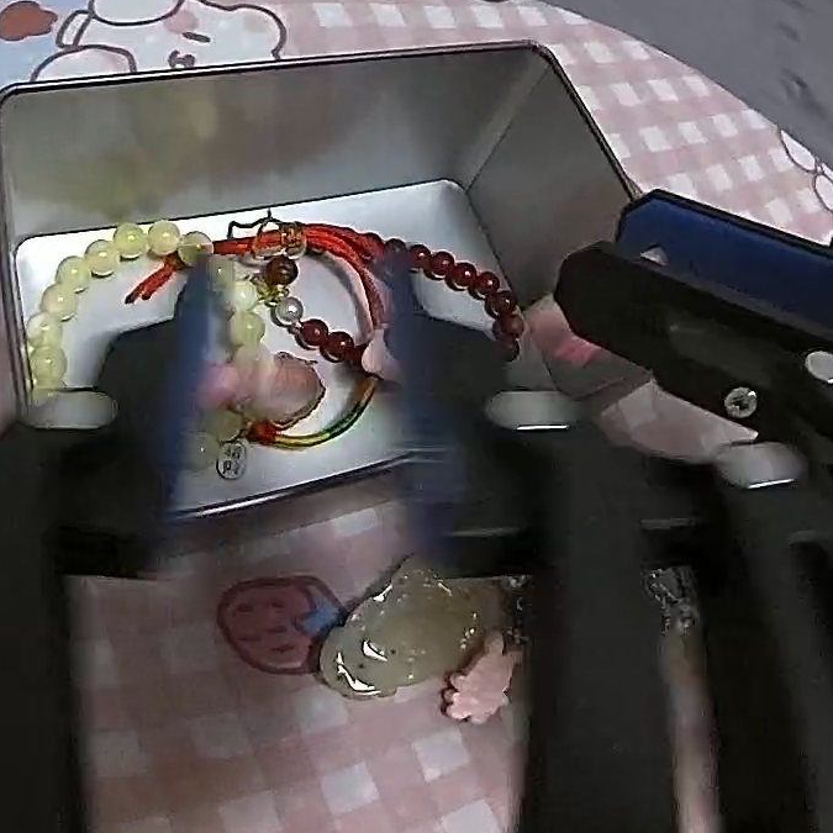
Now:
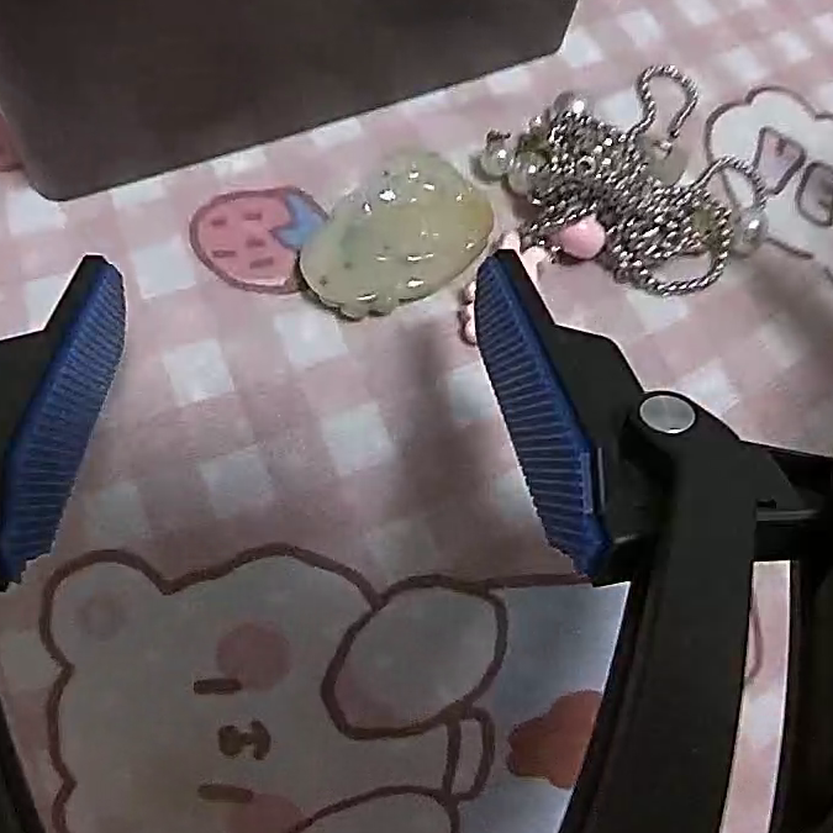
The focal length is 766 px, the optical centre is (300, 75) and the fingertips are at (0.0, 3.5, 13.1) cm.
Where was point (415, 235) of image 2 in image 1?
[417, 638]
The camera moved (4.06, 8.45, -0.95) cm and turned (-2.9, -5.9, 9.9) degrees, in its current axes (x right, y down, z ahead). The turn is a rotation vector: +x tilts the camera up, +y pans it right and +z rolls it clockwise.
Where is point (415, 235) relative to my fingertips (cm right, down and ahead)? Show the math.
Match in image 1: (417, 638)
Lens distortion: too large to triangulate
Estimated depth ≈ 15.7 cm
Right of the camera = (x − centre x) × depth ÷ focal length = (415 − 300) × 15.7 ÷ 766 = 2.4 cm
Down from the camera = (y − centre y) × depth ÷ focal length = (235 − 75) × 15.7 ÷ 766 = 3.3 cm
Offset = (right, down, depth) − fingertips = (2.4, 3.3, 15.7) − (0.0, 3.5, 13.1) = (2.4, -0.2, 2.6) cm
Would the fingertips close on that exact spot? no
